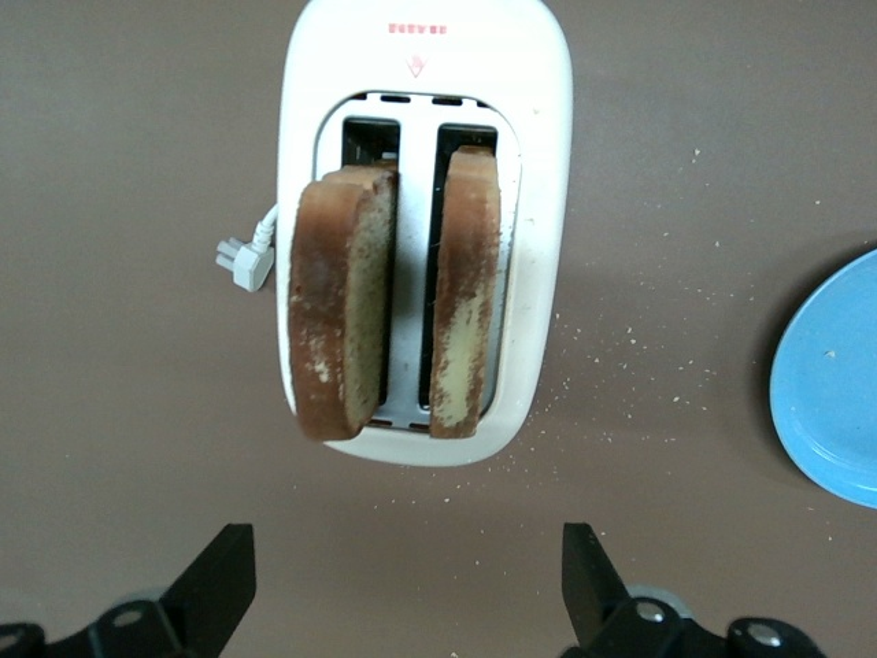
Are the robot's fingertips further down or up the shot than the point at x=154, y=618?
Up.
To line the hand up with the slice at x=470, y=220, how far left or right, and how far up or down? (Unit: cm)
1.9 cm to the right / 9.7 cm up.
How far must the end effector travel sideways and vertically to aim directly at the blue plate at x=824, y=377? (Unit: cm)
28.4 cm to the right / 1.3 cm up.
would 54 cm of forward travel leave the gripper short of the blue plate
No.
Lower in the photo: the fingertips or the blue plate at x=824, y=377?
The fingertips.
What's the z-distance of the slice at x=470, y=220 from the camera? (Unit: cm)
16.4 cm.
